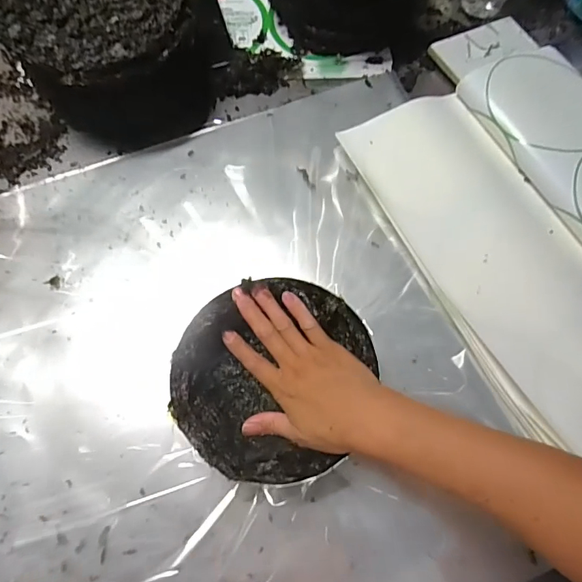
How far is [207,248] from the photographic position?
49.9 cm

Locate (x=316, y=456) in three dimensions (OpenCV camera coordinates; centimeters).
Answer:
(2.2, 14.2, 37.3)

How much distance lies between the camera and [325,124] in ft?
1.773

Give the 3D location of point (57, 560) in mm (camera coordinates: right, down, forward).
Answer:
(-206, 239, 385)

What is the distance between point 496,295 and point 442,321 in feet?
0.198

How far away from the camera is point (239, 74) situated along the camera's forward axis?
57.3cm

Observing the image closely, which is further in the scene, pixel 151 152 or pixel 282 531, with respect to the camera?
pixel 151 152

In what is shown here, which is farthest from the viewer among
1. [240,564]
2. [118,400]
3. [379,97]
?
[379,97]

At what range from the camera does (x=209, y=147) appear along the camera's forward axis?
1.795ft

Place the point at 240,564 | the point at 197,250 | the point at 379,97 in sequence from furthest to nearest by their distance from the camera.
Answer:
the point at 379,97, the point at 197,250, the point at 240,564

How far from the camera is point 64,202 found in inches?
20.26

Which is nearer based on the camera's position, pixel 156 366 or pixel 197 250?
pixel 156 366

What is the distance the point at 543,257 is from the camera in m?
0.480

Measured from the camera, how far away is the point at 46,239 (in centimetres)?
50.0

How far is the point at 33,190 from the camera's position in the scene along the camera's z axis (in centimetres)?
52.2

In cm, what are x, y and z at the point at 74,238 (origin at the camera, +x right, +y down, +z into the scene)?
(-24.5, -5.9, 50.1)

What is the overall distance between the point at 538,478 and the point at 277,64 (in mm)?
542

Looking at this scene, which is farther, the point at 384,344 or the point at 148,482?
the point at 384,344

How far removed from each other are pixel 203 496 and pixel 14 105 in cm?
53.7

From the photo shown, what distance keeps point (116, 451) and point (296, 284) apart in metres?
0.236

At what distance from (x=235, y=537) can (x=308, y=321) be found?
207mm

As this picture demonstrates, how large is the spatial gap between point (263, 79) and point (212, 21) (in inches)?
4.32

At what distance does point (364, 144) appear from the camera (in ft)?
1.742
